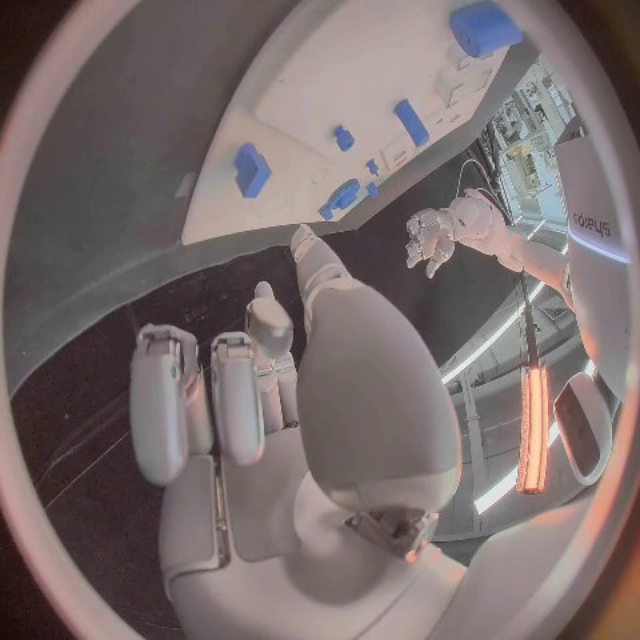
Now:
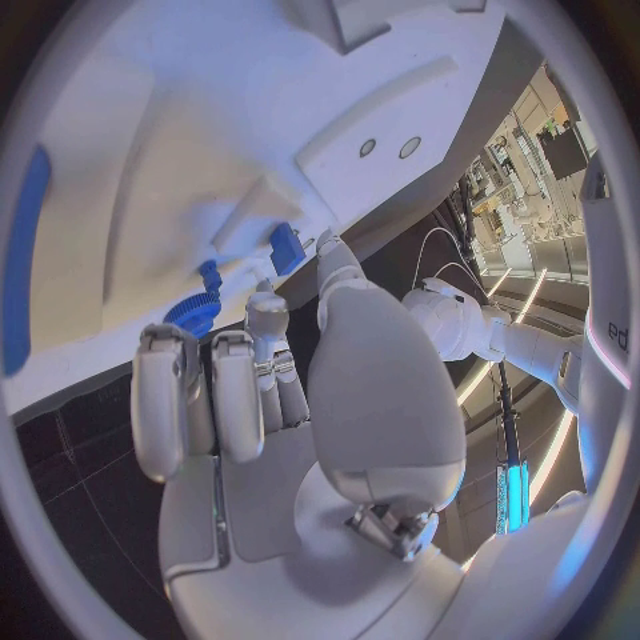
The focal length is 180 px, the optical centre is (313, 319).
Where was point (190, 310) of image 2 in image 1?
[353, 184]
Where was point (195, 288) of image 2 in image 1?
[357, 174]
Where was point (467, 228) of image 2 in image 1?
[495, 165]
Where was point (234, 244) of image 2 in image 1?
[388, 153]
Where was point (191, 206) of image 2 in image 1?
[390, 133]
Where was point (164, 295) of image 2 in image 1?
[350, 171]
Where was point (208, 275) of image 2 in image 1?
[373, 165]
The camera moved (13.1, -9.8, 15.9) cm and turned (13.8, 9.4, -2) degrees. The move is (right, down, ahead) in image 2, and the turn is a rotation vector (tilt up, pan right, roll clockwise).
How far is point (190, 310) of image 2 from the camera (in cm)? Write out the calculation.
In image 1: (353, 184)
Lens distortion: too large to triangulate
Estimated depth ≈ 13.5 cm
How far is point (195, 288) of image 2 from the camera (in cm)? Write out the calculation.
In image 1: (357, 174)
Lens distortion: too large to triangulate
Estimated depth ≈ 13.3 cm
